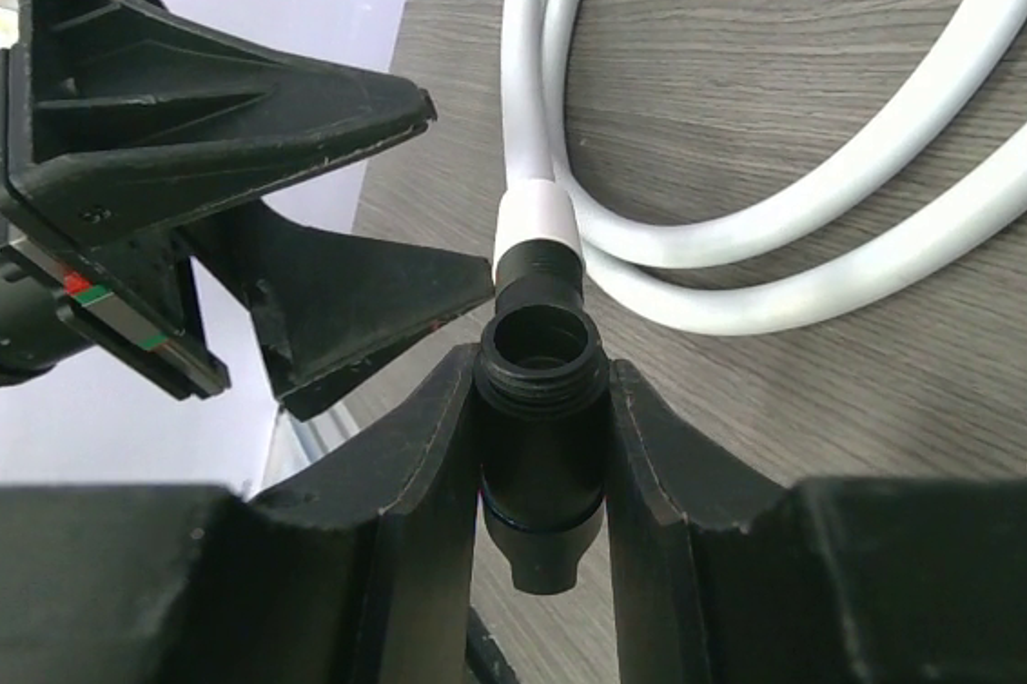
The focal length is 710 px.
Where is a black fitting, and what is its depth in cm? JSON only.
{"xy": [543, 369], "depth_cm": 13.1}
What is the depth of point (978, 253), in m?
0.164
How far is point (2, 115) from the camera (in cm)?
14.4
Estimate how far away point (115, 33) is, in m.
0.172
